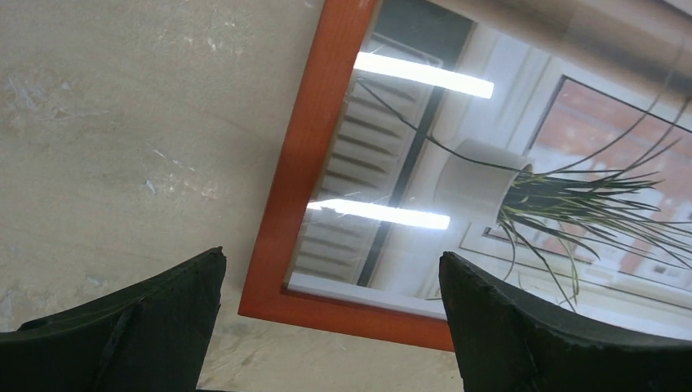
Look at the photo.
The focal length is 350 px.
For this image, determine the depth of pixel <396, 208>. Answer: Depth: 8.3 inches.
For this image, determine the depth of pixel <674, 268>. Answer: Depth: 10.1 inches.
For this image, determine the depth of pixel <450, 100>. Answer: Depth: 7.6 inches.
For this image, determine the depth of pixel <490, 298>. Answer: Depth: 3.8 inches.
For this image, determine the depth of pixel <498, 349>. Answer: Depth: 3.6 inches.
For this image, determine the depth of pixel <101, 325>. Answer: Depth: 2.8 inches.
